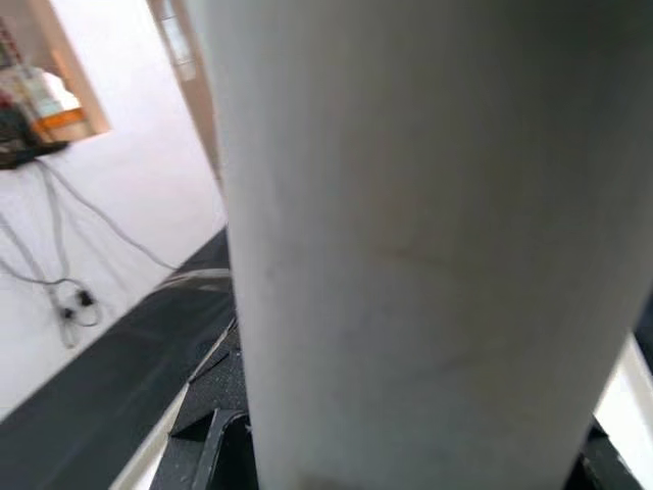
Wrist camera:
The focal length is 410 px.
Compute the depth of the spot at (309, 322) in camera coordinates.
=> About 5.2 cm.
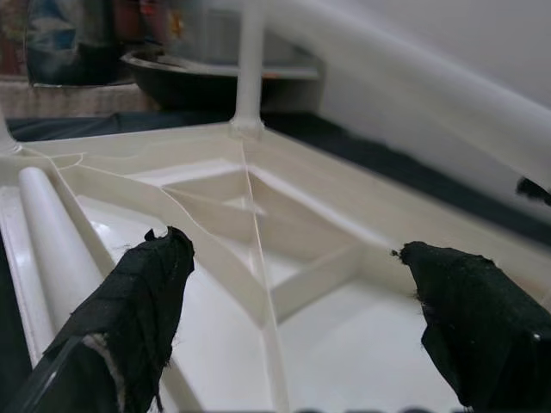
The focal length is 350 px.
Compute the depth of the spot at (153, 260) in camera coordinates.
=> About 7.9 cm.
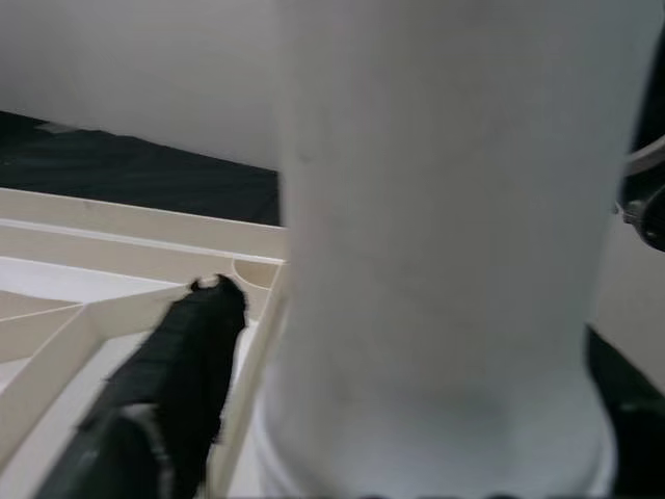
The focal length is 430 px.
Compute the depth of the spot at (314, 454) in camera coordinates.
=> About 6.3 cm.
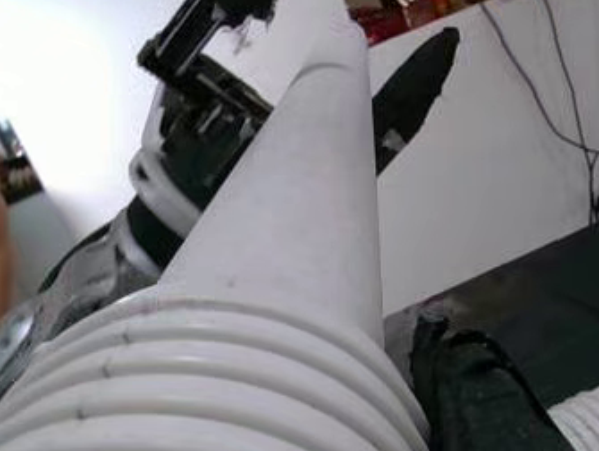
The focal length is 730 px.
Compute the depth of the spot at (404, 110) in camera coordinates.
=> About 28.6 cm.
